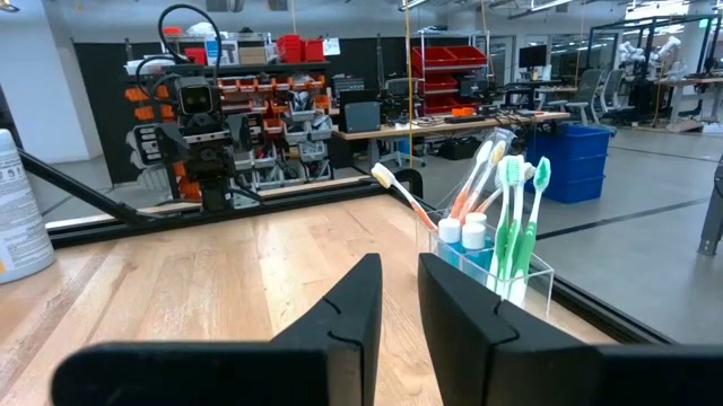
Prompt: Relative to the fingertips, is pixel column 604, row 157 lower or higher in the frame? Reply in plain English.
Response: Pixel column 604, row 157 is higher in the frame.

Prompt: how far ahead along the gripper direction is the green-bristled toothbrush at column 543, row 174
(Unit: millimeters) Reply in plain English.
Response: To be level with the green-bristled toothbrush at column 543, row 174, the gripper must still advance 256 mm.

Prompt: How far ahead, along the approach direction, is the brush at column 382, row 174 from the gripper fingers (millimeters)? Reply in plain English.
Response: The fingertips would draw even with the brush at column 382, row 174 after a forward move of 347 mm.

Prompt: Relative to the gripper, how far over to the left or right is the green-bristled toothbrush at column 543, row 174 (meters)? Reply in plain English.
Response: Lining my fingers up with the green-bristled toothbrush at column 543, row 174 takes a sideways move of 0.172 m to the right.

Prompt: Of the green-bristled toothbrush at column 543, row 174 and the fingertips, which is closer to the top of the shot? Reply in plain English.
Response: The green-bristled toothbrush at column 543, row 174 is nearer the top of the shot than the fingertips.

